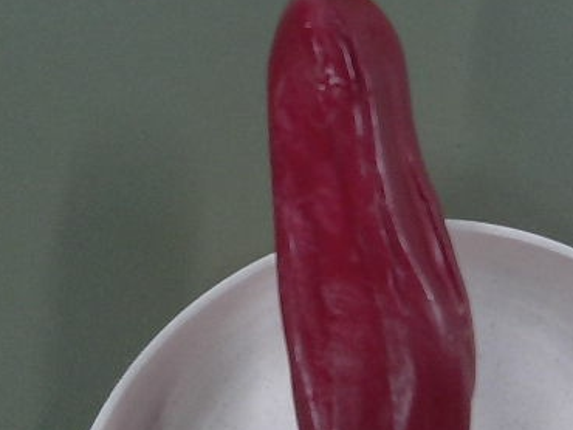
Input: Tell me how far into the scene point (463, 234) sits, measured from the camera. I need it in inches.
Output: ~7.7 in
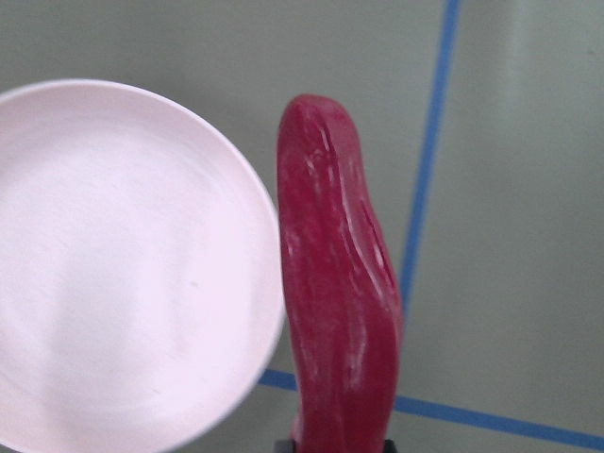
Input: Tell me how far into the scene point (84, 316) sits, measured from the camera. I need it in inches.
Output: ~10.0 in
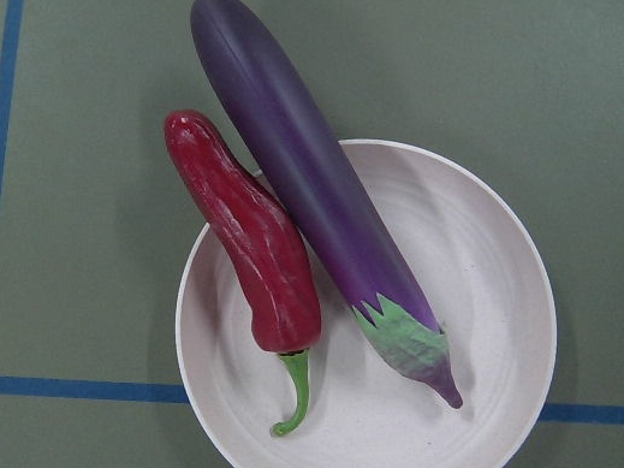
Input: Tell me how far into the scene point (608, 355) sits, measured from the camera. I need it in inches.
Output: ~12.6 in
